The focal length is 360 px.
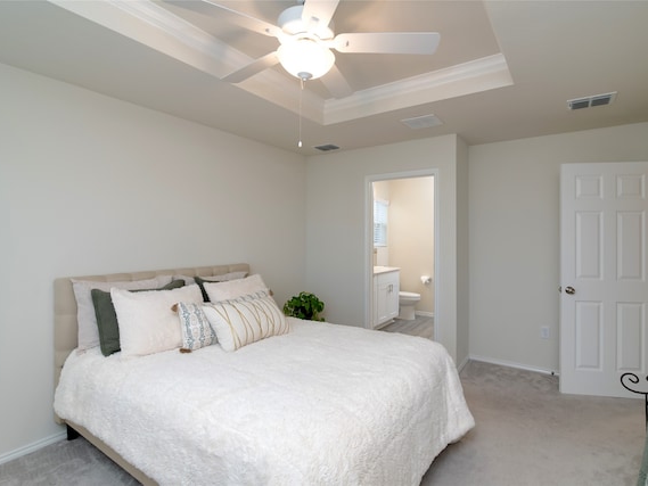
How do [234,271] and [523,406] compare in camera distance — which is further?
[234,271]

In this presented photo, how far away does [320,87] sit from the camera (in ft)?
9.87

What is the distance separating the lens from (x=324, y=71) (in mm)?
1852

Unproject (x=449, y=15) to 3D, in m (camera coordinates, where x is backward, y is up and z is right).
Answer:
(-2.00, 1.28, 0.71)

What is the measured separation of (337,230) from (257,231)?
38.5 inches

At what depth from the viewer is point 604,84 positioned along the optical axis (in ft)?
7.81

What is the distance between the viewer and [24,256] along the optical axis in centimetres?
236

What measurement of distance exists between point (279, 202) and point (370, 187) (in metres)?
1.08

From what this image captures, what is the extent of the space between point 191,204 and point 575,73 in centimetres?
307

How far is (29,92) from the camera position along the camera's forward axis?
2367mm

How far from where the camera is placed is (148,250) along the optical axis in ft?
9.75

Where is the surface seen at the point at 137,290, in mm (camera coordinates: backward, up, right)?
(-2569, -335, -1302)

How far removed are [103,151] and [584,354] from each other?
4.30 m

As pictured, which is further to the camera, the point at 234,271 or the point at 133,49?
the point at 234,271

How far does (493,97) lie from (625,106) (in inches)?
44.1

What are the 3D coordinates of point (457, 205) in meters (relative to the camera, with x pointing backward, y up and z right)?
(-3.53, 0.37, 1.33)

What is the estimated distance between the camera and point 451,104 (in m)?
2.79

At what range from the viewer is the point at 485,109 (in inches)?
113

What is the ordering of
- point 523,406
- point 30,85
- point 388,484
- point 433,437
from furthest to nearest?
point 523,406 > point 30,85 > point 433,437 > point 388,484

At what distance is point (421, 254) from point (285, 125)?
3.78 metres

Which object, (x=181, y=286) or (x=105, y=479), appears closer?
(x=105, y=479)

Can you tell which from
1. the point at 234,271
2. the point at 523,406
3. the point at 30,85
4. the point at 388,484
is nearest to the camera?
the point at 388,484

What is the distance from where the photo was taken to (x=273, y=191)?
414cm
